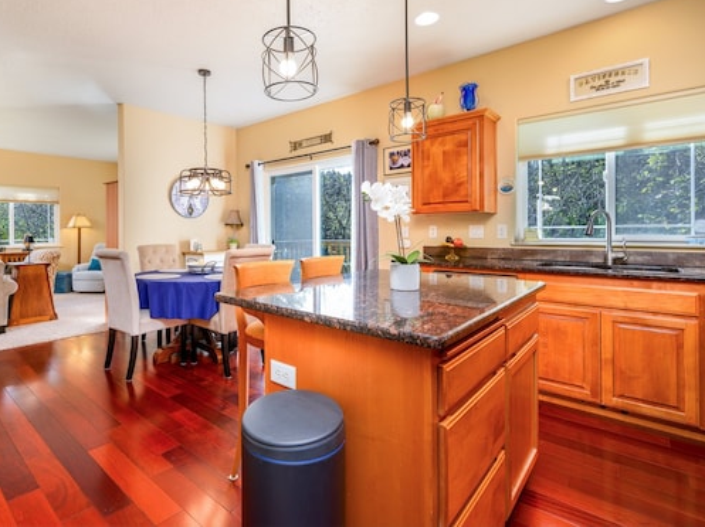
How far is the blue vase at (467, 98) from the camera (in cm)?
335.7
